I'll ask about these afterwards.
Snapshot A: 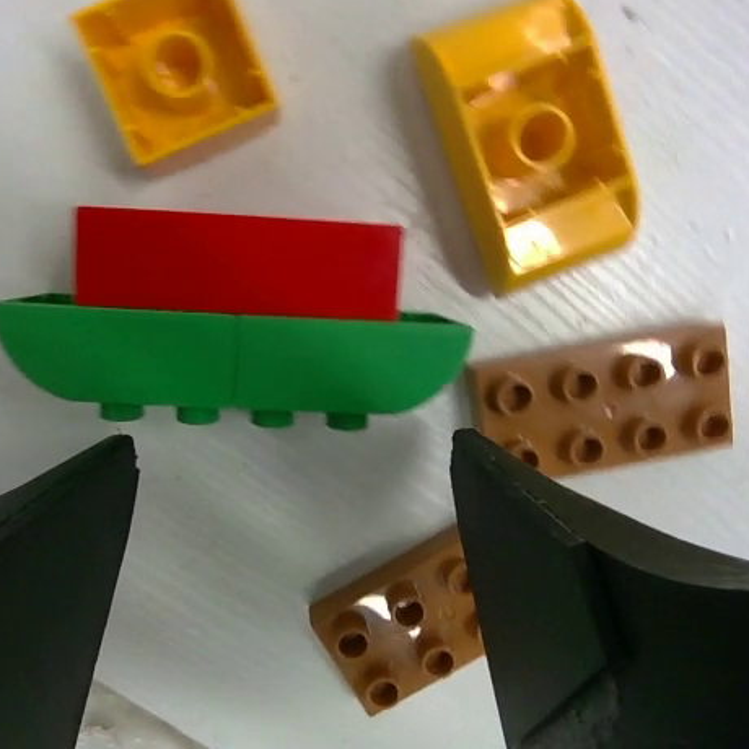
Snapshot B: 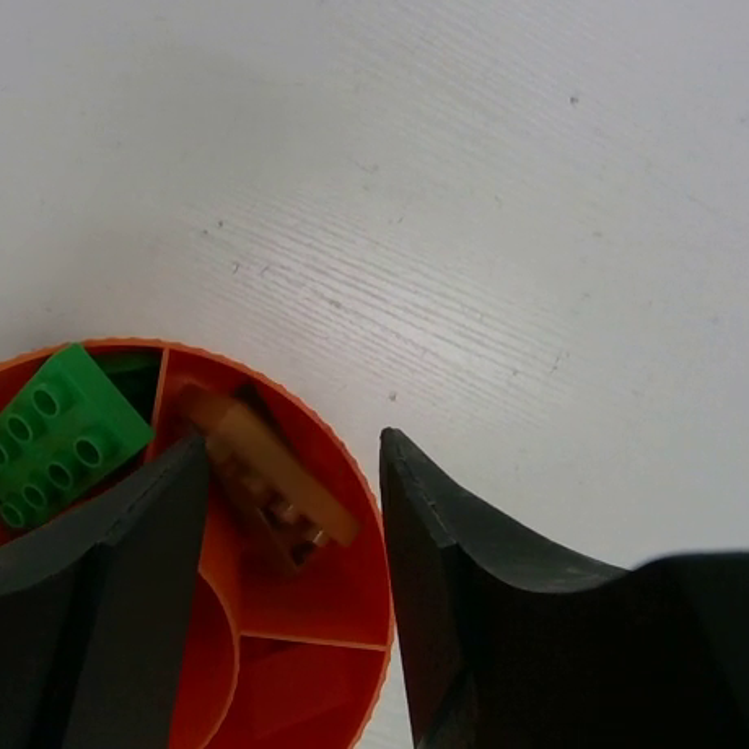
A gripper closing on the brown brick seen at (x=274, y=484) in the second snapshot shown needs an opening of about 1 inch.
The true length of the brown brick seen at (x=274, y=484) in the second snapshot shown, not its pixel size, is 2 inches.
